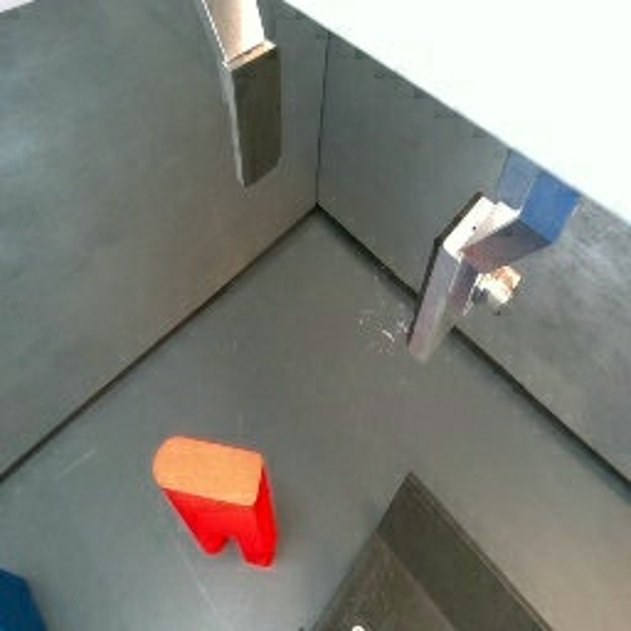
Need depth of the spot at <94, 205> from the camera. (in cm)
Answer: The depth is 30.1 cm.
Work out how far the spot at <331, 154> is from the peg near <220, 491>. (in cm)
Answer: 30.0 cm or so.
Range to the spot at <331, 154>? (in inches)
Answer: Depth: 15.9 in.
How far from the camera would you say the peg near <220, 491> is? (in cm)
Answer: It's about 18.0 cm away.
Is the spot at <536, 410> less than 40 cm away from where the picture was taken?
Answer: Yes.
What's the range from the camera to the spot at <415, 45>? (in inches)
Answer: It's roughly 3.1 in from the lens.
